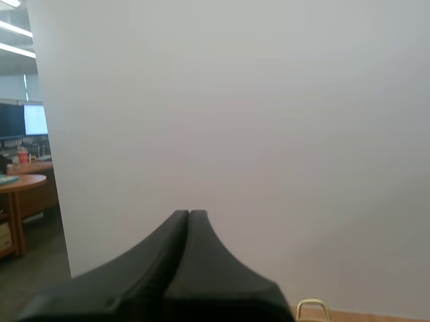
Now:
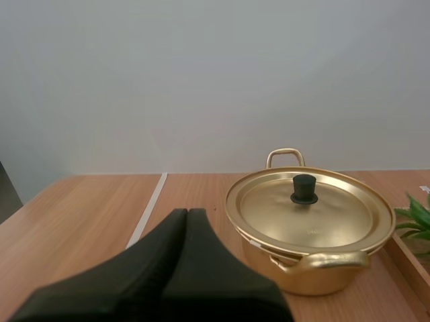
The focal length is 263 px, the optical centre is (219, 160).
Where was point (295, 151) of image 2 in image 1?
[322, 304]
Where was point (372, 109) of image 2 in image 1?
[391, 262]
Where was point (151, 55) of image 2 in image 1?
[204, 206]
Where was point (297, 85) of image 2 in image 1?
[322, 237]
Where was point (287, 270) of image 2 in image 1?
out of view
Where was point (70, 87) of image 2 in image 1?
[138, 222]
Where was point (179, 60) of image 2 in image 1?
[225, 211]
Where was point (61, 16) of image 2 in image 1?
[143, 175]
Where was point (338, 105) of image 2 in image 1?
[359, 256]
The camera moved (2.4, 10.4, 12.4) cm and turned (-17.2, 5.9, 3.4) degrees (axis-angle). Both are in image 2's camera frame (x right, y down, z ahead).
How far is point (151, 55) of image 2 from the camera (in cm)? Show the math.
In image 1: (204, 206)
Lens distortion: small
Without the rotation = (204, 206) rotated by (17.2, -5.9, -3.4) degrees = (177, 128)
Parallax in y = 128 - 55 = 73 px
Pixels from centre = 128 - 160 = -32 px
Depth = (focal length * move down - pixels from centre * move ahead) / parallax = (263 * 10.4 - (-32) * 12.4) / 73 = (2735.2 - (-396.8)) / 73 = 3132 / 73 = 42.9 cm
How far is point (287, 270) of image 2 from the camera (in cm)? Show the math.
In image 1: out of view, so can't triangulate
Estimated depth: about 22.6 cm
